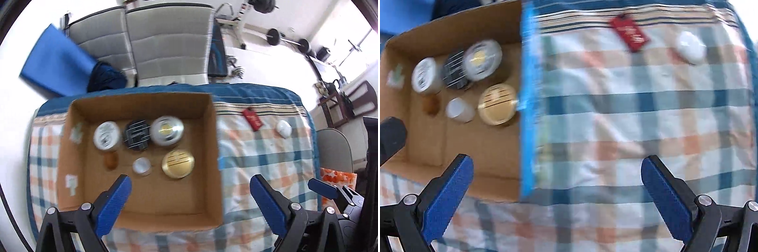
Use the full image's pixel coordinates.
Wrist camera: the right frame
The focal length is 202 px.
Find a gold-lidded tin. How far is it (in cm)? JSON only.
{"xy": [497, 104], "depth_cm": 33.1}
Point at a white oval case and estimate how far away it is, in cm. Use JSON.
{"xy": [690, 47], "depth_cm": 28.5}
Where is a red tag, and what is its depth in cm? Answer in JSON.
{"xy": [629, 33], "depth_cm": 32.2}
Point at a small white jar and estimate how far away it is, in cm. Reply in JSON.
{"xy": [457, 108], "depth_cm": 33.6}
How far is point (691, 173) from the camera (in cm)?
26.3
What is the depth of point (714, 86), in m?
0.273
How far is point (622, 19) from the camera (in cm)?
32.8
